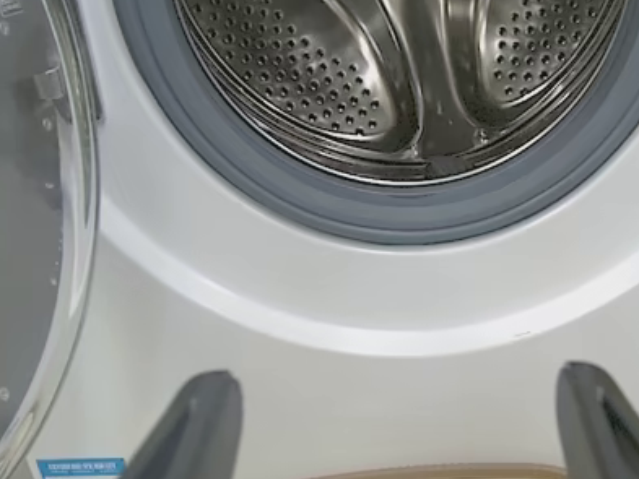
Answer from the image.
depth of the point at 407,457
(in millimetres) Digits only.
596

depth of the point at 417,0
(in millimetres) Digits only.
749

depth of the point at 527,268
(in millimetres) Digits only.
536

depth of the point at 243,215
(in millimetres) Digits only.
524

